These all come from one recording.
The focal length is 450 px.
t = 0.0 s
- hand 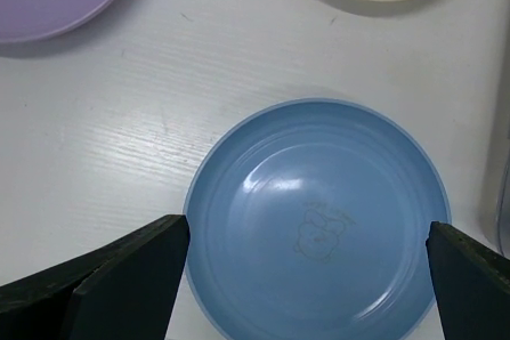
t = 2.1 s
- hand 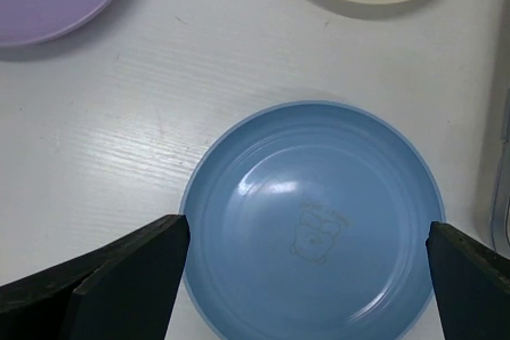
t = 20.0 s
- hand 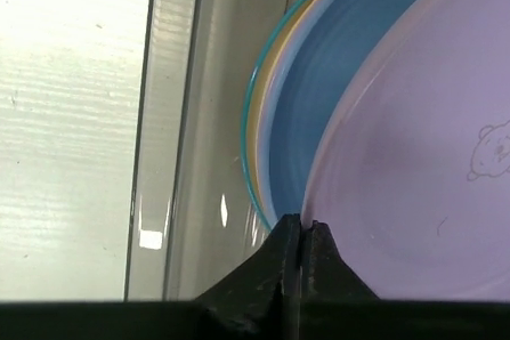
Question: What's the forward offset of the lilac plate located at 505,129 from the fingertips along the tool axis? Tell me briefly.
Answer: Approximately 3.9 cm.

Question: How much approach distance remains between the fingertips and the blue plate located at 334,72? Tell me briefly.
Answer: Approximately 9.7 cm.

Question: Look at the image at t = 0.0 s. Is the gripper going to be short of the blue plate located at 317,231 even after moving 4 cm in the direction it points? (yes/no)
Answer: yes

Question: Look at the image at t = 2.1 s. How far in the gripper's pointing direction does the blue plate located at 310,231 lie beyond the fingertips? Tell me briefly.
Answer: 10.7 cm or so.

